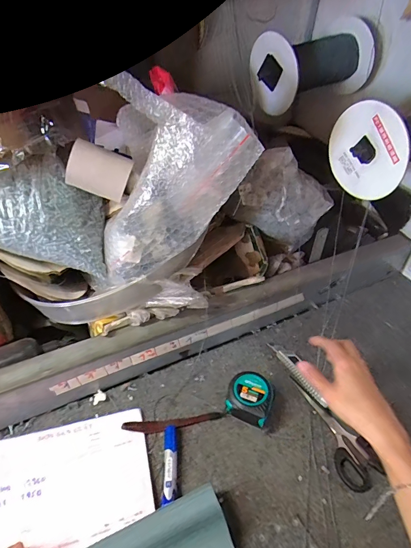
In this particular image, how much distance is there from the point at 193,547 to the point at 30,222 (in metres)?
0.401

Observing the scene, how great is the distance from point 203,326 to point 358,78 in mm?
622

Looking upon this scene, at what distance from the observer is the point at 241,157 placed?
39.6 cm

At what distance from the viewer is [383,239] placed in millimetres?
772

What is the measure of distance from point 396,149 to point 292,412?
39.1 cm

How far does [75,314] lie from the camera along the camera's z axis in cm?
54.7

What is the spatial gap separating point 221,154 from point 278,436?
14.93 inches

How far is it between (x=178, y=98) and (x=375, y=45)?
1.820 feet

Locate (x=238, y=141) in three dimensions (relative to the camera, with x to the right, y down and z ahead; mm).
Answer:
(35, -142, 385)

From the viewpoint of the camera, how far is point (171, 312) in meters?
0.533

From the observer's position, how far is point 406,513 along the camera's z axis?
13.65 inches

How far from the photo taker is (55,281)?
53.0cm

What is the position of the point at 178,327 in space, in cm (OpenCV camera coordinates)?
(-4.1, 8.0, 54.0)

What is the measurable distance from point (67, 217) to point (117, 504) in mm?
354

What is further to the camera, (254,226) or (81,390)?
(254,226)

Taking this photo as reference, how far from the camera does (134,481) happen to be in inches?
17.49

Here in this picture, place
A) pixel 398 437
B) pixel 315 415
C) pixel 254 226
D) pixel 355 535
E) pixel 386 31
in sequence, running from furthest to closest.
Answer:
pixel 386 31 > pixel 254 226 > pixel 315 415 > pixel 355 535 > pixel 398 437

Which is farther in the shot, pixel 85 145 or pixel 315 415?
pixel 315 415

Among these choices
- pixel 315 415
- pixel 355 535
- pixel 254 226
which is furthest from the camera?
pixel 254 226

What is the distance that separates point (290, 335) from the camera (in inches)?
24.98

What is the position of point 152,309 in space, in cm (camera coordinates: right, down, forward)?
(-7.8, 5.3, 52.6)

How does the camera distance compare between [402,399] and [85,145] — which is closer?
[85,145]

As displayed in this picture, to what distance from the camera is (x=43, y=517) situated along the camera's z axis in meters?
0.415
